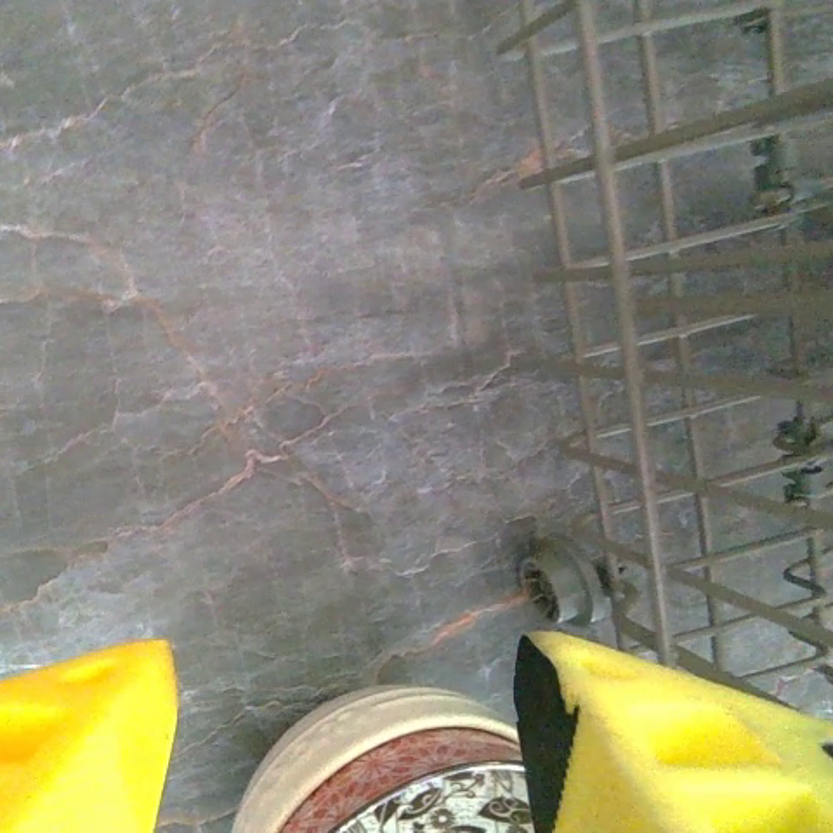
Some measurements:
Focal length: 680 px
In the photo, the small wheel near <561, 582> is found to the right of the gripper.
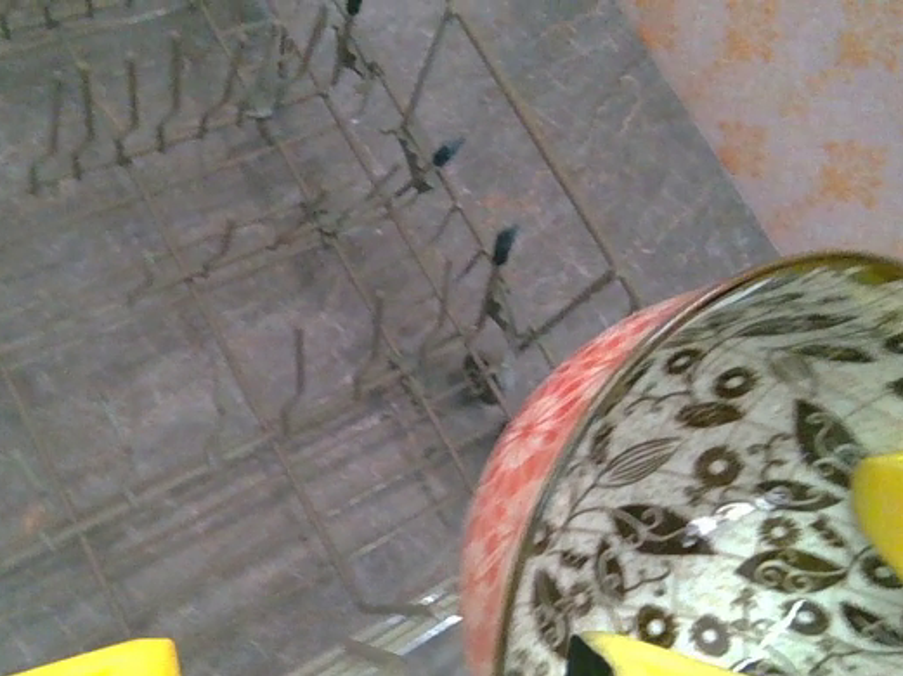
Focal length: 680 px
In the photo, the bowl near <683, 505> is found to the right of the gripper.
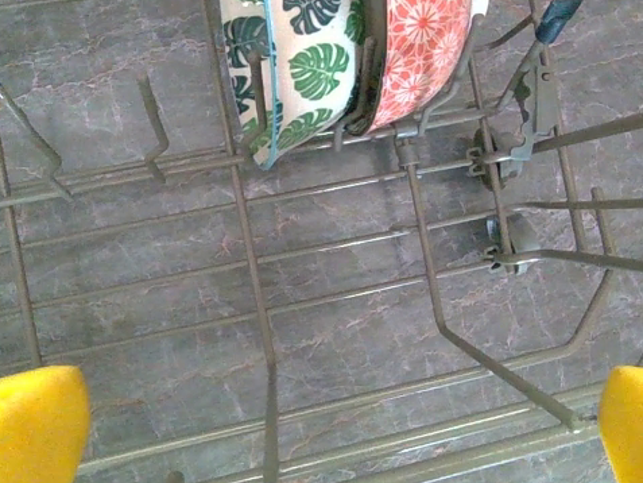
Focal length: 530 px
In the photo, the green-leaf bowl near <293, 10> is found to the left of the gripper.
